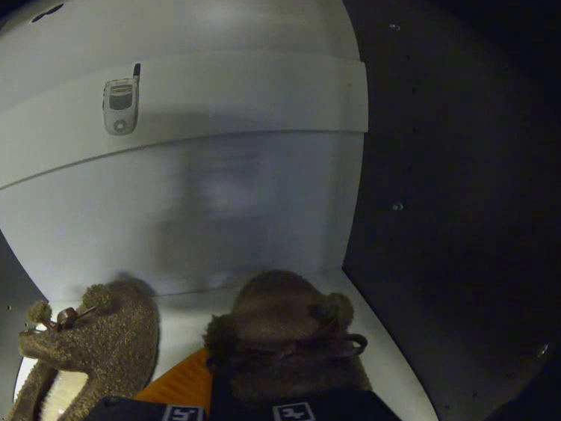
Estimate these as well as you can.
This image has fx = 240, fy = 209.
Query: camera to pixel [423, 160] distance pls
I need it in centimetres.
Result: Somewhere near 12.9 centimetres.
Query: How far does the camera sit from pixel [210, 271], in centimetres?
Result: About 20.1 centimetres.
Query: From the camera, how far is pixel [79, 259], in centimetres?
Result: I'd say 15.5 centimetres.
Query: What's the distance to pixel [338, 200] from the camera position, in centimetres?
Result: Close to 20.1 centimetres.
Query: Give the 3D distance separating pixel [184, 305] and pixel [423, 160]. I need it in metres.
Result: Straight line: 0.229 metres.
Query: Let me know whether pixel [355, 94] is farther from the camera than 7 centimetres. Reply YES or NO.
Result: YES.
